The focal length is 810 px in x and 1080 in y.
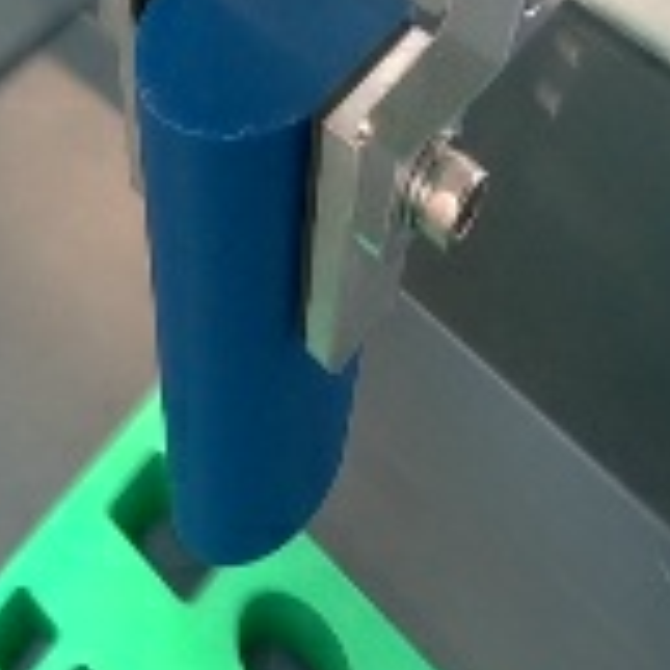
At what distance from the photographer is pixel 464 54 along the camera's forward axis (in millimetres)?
109

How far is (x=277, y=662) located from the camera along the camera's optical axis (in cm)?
37.0

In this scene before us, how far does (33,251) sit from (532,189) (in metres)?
0.28

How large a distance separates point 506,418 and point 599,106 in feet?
0.47

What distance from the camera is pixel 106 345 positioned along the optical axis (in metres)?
0.45

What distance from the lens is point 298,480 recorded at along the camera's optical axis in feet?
0.54

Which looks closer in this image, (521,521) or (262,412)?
(262,412)

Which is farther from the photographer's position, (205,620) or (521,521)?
(521,521)

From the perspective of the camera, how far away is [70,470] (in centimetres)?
41.0

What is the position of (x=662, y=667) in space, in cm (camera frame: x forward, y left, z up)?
(40.6, -15.5, -12.0)

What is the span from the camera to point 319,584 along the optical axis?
350 mm

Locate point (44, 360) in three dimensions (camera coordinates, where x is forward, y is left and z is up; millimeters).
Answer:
(436, 162, -11)

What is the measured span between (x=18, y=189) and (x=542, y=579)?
0.35m

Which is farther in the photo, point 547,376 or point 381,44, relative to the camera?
point 547,376

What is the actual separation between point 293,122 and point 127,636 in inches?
10.22

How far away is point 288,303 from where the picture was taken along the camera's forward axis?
0.13 metres

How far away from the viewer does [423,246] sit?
0.47 metres

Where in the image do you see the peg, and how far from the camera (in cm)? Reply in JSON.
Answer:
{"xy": [241, 309], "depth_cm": 12.8}
